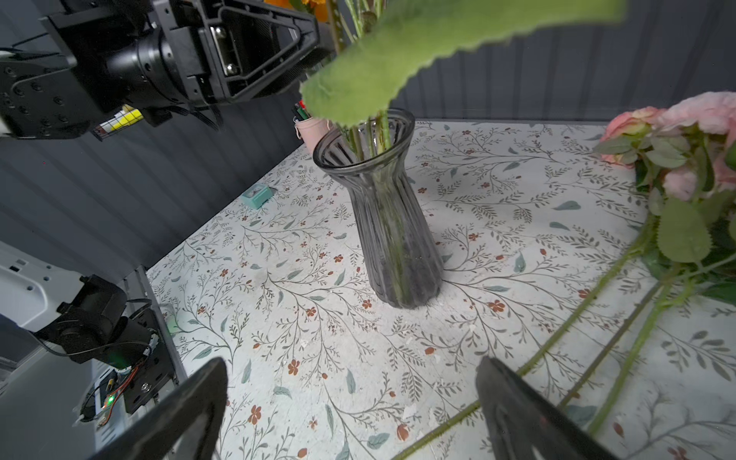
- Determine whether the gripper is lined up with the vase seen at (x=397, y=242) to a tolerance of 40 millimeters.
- No.
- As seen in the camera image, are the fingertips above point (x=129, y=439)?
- Yes.
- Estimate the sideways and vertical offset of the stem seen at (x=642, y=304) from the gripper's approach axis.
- It's 257 millimeters to the right and 76 millimeters down.
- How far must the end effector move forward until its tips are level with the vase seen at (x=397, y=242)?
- The vase seen at (x=397, y=242) is 179 millimeters ahead.
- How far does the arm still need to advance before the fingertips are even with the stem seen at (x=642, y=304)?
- I'd say 119 millimeters.
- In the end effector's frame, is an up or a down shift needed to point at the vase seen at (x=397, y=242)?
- The gripper should go down.
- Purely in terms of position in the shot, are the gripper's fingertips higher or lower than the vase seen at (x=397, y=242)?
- The gripper's fingertips are lower in the shot.
